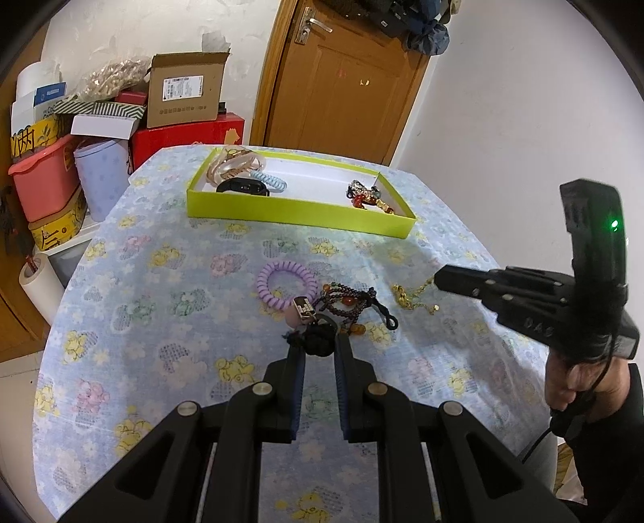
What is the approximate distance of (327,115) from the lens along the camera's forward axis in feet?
3.21

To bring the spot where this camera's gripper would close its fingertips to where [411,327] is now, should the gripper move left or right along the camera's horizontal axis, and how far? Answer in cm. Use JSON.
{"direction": "right", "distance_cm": 8.5}

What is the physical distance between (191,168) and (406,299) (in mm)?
358

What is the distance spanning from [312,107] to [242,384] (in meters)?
1.12

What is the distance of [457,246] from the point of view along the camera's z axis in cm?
34.9

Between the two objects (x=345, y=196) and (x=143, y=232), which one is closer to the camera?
(x=143, y=232)

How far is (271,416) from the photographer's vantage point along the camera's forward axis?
0.07 meters

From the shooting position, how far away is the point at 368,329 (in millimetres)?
197

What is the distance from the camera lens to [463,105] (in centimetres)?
95.1

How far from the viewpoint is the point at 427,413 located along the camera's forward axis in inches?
2.68

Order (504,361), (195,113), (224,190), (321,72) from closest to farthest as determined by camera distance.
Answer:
(504,361), (224,190), (195,113), (321,72)

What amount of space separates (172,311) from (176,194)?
18.6 cm

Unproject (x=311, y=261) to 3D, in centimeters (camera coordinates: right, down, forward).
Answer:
(-0.7, -1.4, 23.8)

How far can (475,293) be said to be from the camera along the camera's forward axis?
15.1cm

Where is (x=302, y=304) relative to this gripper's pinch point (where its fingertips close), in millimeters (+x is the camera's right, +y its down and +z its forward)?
(-9, -18, 17)

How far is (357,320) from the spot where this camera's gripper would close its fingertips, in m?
0.08

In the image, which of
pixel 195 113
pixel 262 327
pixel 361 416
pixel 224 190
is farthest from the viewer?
pixel 195 113

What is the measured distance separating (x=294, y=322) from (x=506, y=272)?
178 millimetres

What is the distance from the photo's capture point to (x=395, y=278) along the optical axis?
253 millimetres

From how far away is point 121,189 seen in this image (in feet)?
1.77

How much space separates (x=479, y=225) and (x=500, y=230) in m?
0.14

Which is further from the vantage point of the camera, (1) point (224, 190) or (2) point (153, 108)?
(2) point (153, 108)

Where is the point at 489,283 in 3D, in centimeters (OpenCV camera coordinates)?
(11.8, 0.5, 14.2)

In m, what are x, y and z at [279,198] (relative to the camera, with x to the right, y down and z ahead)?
(-0.041, -0.081, 0.248)

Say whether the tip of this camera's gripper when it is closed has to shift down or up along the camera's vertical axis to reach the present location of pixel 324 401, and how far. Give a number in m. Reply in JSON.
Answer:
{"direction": "down", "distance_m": 0.047}

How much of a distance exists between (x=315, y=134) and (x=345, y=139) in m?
0.20

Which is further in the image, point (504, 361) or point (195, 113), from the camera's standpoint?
point (195, 113)
